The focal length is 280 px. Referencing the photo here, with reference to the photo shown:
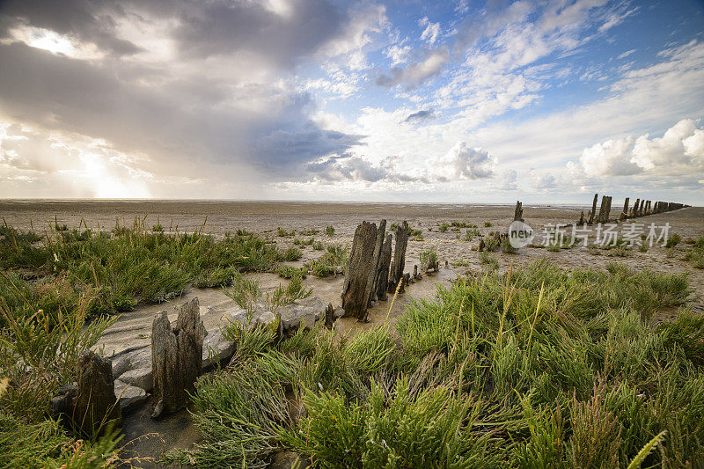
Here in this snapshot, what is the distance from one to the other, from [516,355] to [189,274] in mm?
5308

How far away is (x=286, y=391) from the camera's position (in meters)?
2.59

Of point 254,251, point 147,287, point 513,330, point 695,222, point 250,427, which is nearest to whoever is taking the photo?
point 250,427

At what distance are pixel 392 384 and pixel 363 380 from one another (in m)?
0.27

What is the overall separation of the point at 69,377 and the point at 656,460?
4.08 m

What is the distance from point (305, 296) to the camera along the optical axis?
14.9 feet

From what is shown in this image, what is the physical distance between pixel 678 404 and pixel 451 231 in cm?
1449

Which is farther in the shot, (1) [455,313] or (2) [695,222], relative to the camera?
(2) [695,222]

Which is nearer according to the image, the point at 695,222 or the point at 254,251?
the point at 254,251

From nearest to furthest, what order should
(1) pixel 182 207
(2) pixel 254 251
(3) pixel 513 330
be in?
(3) pixel 513 330, (2) pixel 254 251, (1) pixel 182 207

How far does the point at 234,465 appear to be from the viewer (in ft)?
5.92

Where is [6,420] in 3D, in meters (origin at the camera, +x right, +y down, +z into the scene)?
(-1.95, 1.05, 1.58)

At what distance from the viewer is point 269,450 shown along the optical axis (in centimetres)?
187

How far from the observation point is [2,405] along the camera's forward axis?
1850 millimetres

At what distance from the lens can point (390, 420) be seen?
164 cm

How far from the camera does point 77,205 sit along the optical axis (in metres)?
39.1

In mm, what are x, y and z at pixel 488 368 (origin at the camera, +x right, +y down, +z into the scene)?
(1380, 1349, 2809)

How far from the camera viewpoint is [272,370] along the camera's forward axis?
2469 millimetres

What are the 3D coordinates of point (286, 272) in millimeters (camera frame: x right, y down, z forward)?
(-1480, 854, 6289)

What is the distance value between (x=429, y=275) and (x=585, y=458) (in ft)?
17.3

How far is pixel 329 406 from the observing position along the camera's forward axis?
1.71 metres

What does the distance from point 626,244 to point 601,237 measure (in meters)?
3.09

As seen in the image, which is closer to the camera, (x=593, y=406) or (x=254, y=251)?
(x=593, y=406)
